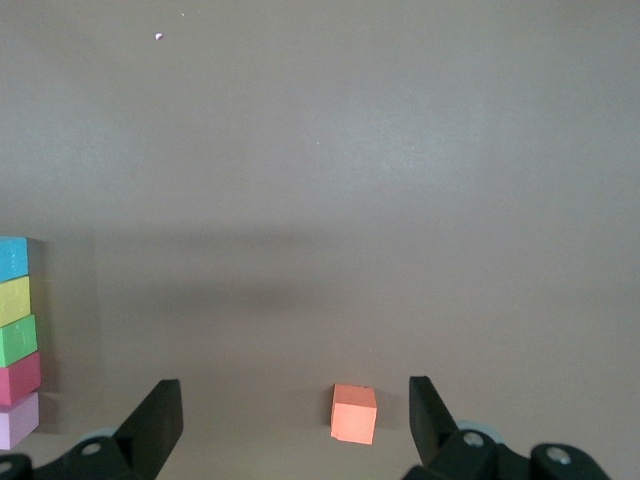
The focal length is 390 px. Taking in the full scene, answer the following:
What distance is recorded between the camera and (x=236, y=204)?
0.58 metres

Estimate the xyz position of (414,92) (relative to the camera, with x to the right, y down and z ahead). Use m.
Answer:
(0.131, -0.211, 0.547)

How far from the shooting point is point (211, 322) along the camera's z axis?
23.85 inches

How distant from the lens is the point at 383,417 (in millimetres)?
624

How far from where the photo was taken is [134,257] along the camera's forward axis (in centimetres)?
59.3

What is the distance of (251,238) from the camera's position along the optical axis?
0.58m

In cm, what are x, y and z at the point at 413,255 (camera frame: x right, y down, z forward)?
(13.7, 2.1, 58.2)

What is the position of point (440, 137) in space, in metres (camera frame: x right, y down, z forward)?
(0.170, -0.150, 0.555)

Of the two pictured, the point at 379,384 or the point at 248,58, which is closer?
the point at 248,58

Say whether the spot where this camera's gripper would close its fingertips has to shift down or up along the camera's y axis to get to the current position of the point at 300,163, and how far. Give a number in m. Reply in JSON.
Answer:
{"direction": "up", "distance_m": 0.174}

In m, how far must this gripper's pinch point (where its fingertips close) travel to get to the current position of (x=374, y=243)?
0.43

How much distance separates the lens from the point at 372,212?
57.4 centimetres

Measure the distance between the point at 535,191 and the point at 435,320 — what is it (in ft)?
0.79

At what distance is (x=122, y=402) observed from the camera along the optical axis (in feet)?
2.07

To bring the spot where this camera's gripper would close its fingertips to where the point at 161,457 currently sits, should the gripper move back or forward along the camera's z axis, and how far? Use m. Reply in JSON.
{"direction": "back", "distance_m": 0.036}

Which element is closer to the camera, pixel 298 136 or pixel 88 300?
pixel 298 136

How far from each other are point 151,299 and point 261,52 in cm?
40.5

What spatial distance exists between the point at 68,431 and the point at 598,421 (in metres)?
0.87

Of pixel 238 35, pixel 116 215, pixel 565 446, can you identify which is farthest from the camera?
pixel 116 215

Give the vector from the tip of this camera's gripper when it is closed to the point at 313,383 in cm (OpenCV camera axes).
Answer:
(-0.3, 16.7, 45.3)

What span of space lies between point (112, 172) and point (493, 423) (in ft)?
2.34

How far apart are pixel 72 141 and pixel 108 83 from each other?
0.10 m

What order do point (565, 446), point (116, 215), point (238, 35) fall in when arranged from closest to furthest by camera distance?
point (565, 446) < point (238, 35) < point (116, 215)

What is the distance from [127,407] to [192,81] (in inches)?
20.75

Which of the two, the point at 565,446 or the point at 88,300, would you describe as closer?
the point at 565,446

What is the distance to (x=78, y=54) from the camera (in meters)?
0.55

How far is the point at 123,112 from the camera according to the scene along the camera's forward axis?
0.56 m
